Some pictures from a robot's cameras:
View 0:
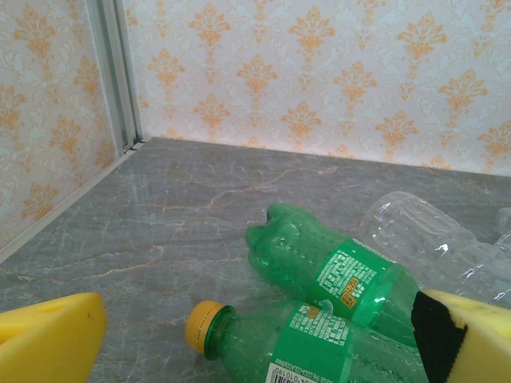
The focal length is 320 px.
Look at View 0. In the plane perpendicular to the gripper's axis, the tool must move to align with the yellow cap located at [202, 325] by 0.030m to the left and 0.075m down.
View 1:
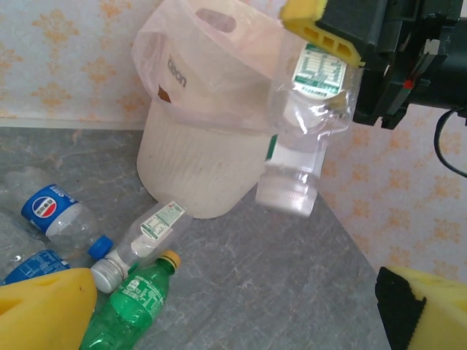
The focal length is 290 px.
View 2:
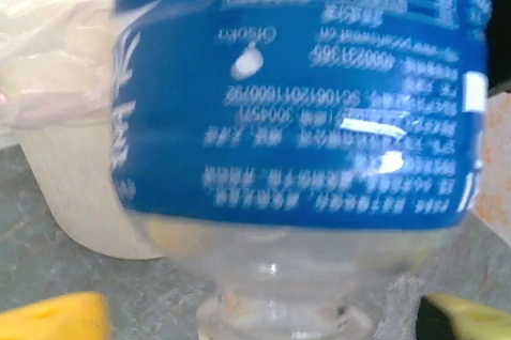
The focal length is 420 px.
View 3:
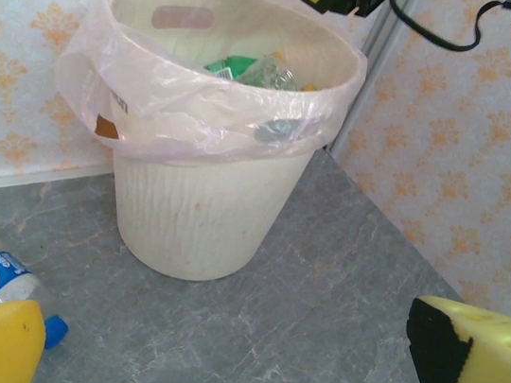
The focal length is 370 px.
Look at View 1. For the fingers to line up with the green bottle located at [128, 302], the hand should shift 0.121m to the left.
